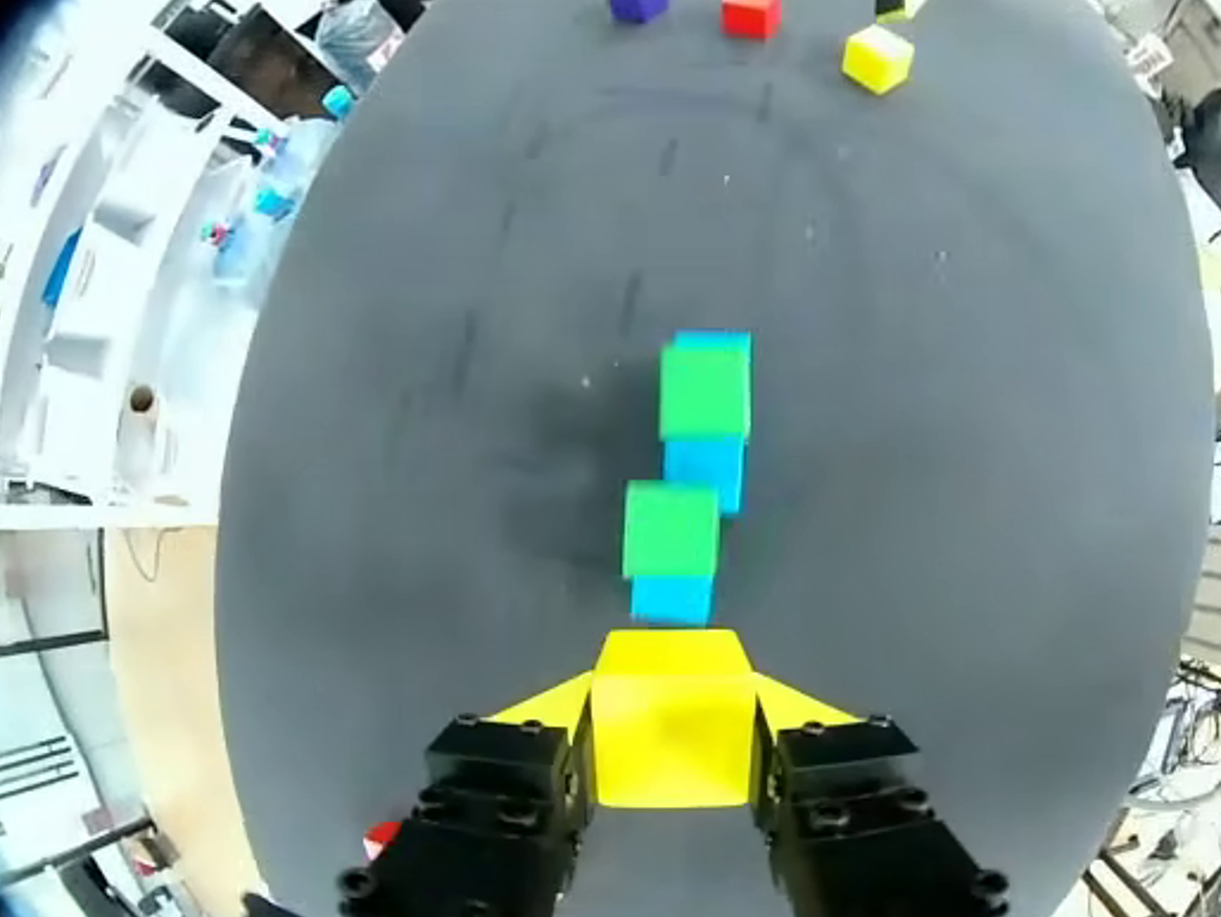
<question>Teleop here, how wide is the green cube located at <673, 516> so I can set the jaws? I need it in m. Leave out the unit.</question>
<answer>0.031</answer>
